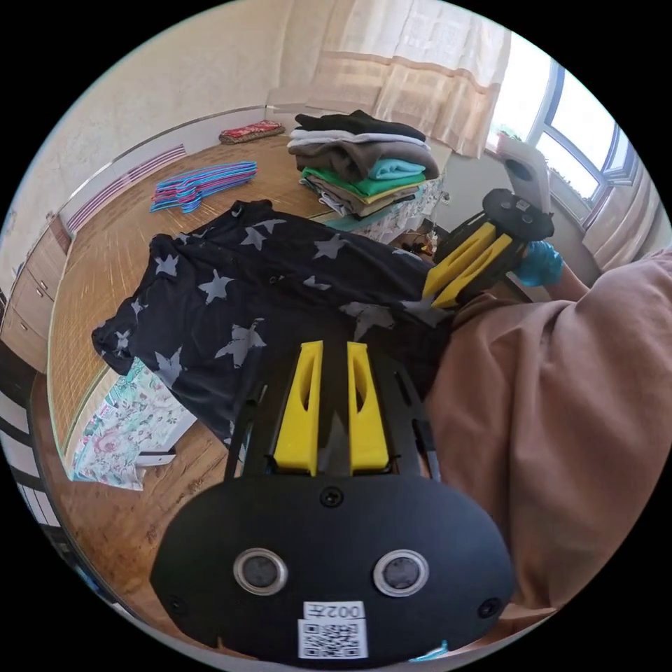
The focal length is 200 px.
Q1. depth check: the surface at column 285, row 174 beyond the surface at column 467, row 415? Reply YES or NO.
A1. YES

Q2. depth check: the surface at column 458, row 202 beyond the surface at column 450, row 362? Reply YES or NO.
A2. YES

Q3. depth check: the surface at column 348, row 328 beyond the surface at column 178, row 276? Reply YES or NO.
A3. NO

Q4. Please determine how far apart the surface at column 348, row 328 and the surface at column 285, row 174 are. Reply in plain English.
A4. 49.7 in or so.

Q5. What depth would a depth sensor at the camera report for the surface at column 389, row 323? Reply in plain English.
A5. 14.1 in, roughly.

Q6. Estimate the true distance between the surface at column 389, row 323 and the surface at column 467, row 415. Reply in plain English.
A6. 8.3 in

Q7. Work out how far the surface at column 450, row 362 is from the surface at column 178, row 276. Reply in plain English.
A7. About 29.0 in, straight-line.

